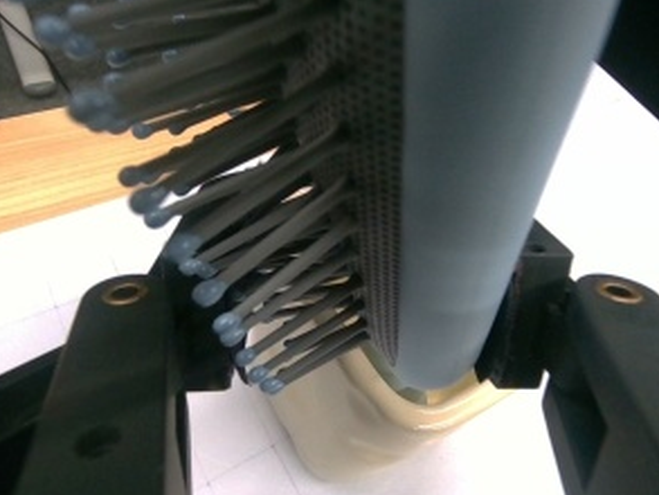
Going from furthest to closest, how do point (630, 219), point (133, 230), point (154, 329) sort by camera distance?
point (630, 219) > point (133, 230) > point (154, 329)

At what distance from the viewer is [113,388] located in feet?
0.196

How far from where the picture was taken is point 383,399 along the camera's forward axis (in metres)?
0.122

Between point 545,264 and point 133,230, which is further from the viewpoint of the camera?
point 133,230

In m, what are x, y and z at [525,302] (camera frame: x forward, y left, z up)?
(0.087, -0.035, -0.010)

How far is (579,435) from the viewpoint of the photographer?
7.4 cm

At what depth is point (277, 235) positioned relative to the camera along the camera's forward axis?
71mm

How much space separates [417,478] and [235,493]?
8.0cm

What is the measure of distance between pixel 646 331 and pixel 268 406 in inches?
6.93

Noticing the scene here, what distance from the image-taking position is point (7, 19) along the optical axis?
118.6 centimetres

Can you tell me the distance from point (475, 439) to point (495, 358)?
15.8cm

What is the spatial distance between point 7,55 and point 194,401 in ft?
4.320

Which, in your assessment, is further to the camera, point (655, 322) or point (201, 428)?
point (201, 428)

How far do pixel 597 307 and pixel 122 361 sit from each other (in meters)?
0.071

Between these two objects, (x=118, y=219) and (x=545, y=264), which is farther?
(x=118, y=219)

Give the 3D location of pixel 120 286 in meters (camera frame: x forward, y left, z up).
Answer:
(0.081, 0.035, -0.007)

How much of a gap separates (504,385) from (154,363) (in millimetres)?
65

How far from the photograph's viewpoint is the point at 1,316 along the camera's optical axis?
21.6 cm

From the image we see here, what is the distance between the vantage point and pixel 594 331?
72mm

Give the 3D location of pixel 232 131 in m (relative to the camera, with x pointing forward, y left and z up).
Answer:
(0.062, 0.012, 0.015)

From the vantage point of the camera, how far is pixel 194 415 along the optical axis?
0.690ft

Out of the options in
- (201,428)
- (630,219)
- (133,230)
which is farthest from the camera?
(630,219)

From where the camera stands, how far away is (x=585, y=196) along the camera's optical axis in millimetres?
339
